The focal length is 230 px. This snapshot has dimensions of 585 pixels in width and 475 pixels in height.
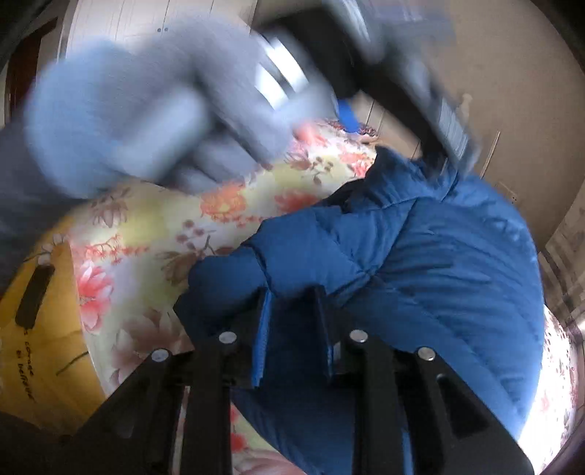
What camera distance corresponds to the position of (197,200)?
290 mm

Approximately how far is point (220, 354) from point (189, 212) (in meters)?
0.241

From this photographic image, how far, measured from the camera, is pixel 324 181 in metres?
0.403

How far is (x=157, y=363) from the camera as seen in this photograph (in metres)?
0.061

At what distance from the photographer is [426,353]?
64 millimetres

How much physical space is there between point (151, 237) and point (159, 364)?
20.7 cm

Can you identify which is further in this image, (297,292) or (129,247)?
(129,247)

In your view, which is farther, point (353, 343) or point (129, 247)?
point (129, 247)

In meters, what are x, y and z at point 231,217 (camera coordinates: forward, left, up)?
(0.279, 0.077, 0.029)

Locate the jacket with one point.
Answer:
(438, 255)

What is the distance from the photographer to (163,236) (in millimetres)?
231

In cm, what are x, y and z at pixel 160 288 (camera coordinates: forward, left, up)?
(18.4, 12.4, -4.5)

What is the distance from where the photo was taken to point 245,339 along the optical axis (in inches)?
3.12

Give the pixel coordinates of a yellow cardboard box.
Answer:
(40, 329)

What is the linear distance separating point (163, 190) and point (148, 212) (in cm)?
5.4

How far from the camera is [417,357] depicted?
63mm

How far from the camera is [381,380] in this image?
5.6cm

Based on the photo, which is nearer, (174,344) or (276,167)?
(174,344)

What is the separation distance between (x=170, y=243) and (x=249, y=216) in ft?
0.353
